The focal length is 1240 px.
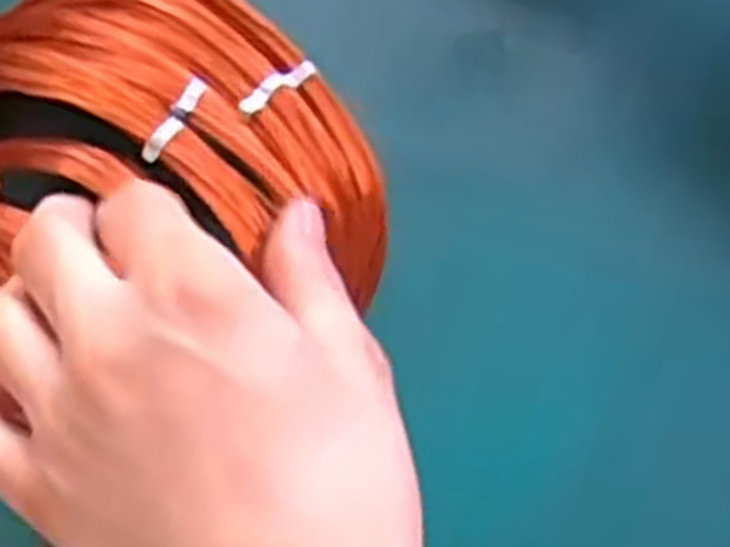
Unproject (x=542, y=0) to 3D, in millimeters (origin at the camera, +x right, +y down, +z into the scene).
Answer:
(62, -96, 458)

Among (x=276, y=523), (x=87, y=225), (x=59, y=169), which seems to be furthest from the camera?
(x=59, y=169)

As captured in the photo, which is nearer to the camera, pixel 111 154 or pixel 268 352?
pixel 268 352

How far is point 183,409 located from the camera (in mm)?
246

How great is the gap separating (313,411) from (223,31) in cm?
19.9

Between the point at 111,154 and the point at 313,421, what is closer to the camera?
the point at 313,421

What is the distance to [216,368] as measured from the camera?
0.812ft

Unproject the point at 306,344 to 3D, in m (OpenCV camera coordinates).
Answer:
(-0.012, 0.015, 0.257)

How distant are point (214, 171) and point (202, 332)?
14.2 cm

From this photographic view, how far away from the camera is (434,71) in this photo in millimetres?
447

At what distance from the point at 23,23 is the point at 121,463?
0.203 m

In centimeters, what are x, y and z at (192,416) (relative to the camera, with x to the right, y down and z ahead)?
(-3.5, 2.9, 24.6)

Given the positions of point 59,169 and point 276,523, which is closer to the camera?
point 276,523

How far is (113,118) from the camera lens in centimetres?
38.8

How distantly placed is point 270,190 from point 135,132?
45mm

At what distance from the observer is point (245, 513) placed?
0.240 meters

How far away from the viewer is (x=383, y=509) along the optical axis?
0.814ft

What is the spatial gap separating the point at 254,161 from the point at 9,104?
78 millimetres

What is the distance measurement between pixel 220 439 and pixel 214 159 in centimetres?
15.9

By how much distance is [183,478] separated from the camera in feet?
0.807

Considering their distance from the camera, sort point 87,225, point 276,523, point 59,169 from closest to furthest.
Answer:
1. point 276,523
2. point 87,225
3. point 59,169

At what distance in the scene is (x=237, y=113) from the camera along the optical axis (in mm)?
396

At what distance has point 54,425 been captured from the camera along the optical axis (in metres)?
0.257
